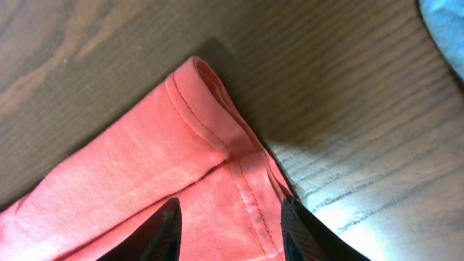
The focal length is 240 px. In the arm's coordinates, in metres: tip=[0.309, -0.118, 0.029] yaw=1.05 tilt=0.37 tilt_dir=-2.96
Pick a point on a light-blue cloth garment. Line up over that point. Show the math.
Light-blue cloth garment: pixel (442, 30)
Going straight down, the gripper lands at: (245, 184)
Gap right in the picture ≈ 0.081 m
Gap up in the picture ≈ 0.074 m
Picture right, in the arm's axes = (cos(yaw), sin(yaw)) = (cos(1.05), sin(1.05)) = (0.498, 0.867)
Picture up, in the arm's axes = (-sin(yaw), cos(yaw)) = (-0.867, 0.498)
Move = gap right × picture right + gap up × picture up = 0.081 × (0.498, 0.867) + 0.074 × (-0.867, 0.498) = (-0.024, 0.107) m
New position = tip + move = (0.309, -0.118) + (-0.024, 0.107) = (0.285, -0.011) m
Length of the move = √((-0.024)² + 0.107²) = 0.110 m
Already lined up (within 0.02 m)? 0.110 ≥ 0.02, so no
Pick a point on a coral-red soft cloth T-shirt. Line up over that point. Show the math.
Coral-red soft cloth T-shirt: pixel (181, 149)
Going straight down, the gripper lands at: (245, 184)
Gap right in the picture ≈ -0.035 m
Gap up in the picture ≈ 0.018 m
Picture right, in the arm's axes = (cos(yaw), sin(yaw)) = (cos(1.05), sin(1.05)) = (0.498, 0.867)
Picture up, in the arm's axes = (-sin(yaw), cos(yaw)) = (-0.867, 0.498)
Move = gap right × picture right + gap up × picture up = -0.035 × (0.498, 0.867) + 0.018 × (-0.867, 0.498) = (-0.033, -0.021) m
New position = tip + move = (0.309, -0.118) + (-0.033, -0.021) = (0.276, -0.139) m
Length of the move = √((-0.033)² + (-0.021)²) = 0.039 m
Already lined up (within 0.02 m)? 0.039 ≥ 0.02, so no
